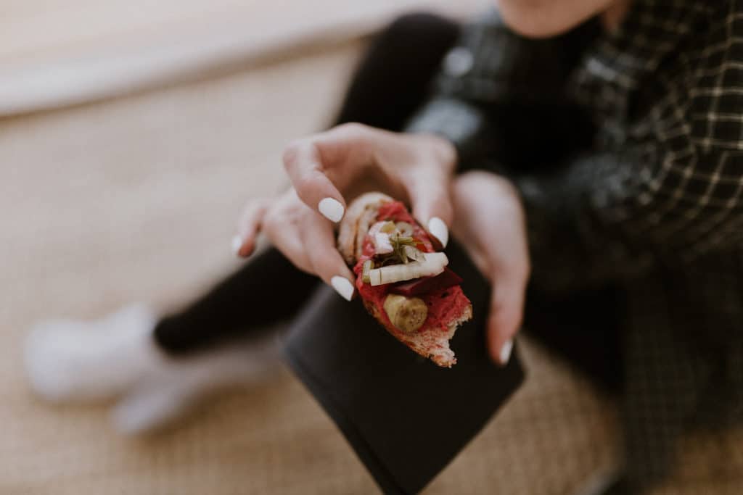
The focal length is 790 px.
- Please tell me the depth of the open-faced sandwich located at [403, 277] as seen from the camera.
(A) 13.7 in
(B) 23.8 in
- (A) 13.7 in
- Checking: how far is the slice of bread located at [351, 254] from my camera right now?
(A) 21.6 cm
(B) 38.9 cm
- (B) 38.9 cm
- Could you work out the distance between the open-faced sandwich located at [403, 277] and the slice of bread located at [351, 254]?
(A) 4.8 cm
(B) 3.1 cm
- (A) 4.8 cm
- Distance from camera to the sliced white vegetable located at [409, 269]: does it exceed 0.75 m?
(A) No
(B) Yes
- (A) No
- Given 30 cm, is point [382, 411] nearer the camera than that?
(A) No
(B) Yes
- (A) No
